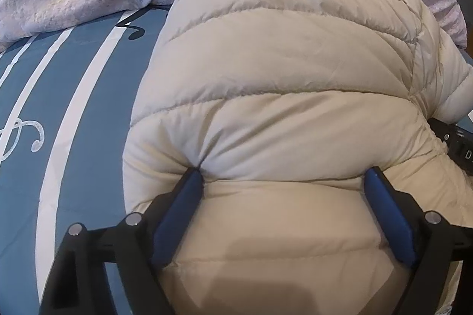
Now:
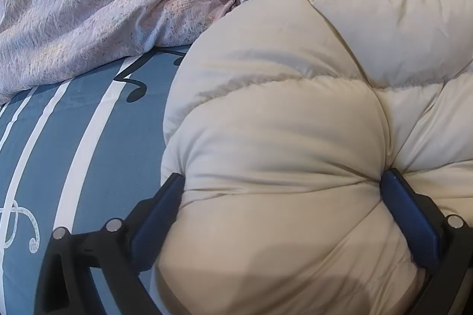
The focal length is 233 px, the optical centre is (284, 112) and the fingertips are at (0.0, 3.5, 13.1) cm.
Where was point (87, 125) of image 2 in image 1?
[93, 56]
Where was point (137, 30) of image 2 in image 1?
out of view
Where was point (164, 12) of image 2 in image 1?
out of view
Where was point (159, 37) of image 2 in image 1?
out of view
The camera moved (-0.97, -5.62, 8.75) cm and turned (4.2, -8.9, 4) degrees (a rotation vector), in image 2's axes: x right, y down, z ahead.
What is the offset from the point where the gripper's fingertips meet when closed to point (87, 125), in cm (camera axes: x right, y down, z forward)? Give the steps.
In image 1: (93, 56)
Lens distortion: too large to triangulate
Estimated depth ≈ 18.4 cm
Right of the camera ≈ -21.4 cm
Down from the camera ≈ 1.4 cm
Offset = (right, down, depth) - fingertips = (-21.4, 1.4, 18.4) - (0.0, 3.5, 13.1) = (-21.4, -2.1, 5.3) cm
Between the fingers? no
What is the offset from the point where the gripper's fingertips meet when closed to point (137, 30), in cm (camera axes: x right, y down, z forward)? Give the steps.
In image 1: out of view, so can't triangulate
Estimated depth ≈ 24.4 cm
Right of the camera ≈ -19.0 cm
Down from the camera ≈ -10.6 cm
Offset = (right, down, depth) - fingertips = (-19.0, -10.6, 24.4) - (0.0, 3.5, 13.1) = (-19.0, -14.1, 11.3) cm
Between the fingers? no
